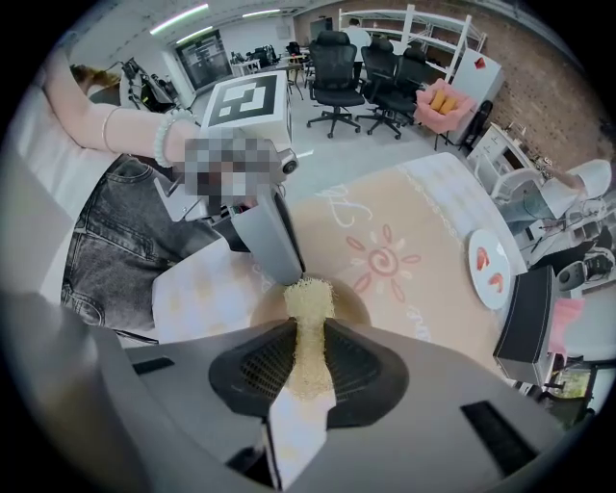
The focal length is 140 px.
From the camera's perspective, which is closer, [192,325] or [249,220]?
[249,220]

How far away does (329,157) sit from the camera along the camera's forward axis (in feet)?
4.408

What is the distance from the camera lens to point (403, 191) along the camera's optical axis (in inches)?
9.09

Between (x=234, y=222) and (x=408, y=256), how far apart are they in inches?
8.83

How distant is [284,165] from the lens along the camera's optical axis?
0.456 feet

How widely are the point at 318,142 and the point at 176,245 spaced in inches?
68.40

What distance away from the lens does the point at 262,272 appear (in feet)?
0.649

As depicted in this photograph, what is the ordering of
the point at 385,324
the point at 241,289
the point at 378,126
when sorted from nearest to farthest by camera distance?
1. the point at 385,324
2. the point at 241,289
3. the point at 378,126

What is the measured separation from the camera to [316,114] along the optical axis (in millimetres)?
1685

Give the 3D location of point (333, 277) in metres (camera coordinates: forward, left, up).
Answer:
(0.189, -0.029, -0.039)

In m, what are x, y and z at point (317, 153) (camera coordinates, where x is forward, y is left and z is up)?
(1.374, -0.062, 1.003)

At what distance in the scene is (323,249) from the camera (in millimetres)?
203

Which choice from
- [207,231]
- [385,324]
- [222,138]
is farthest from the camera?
[207,231]

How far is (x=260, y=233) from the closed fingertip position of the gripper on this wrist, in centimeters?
7.2

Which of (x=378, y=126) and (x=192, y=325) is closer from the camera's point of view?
(x=192, y=325)

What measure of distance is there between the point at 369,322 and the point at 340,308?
1.37 inches

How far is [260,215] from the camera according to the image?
0.340 ft

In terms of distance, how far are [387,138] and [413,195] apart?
195.7 cm

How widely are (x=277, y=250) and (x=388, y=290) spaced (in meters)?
0.156

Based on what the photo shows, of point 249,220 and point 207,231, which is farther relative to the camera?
point 207,231

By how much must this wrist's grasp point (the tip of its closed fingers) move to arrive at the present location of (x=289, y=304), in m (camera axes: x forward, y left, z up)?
(0.013, 0.012, 0.005)

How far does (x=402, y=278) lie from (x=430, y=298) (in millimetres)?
56

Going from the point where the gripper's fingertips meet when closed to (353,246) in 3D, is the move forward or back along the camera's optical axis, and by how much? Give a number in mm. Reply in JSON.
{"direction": "forward", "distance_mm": 96}

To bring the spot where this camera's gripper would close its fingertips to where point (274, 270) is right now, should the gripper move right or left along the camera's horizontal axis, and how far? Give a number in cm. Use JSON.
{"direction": "left", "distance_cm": 2.5}

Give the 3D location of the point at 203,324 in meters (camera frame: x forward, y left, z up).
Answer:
(0.176, 0.163, -0.114)

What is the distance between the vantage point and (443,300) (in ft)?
0.546

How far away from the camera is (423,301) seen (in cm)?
17.0
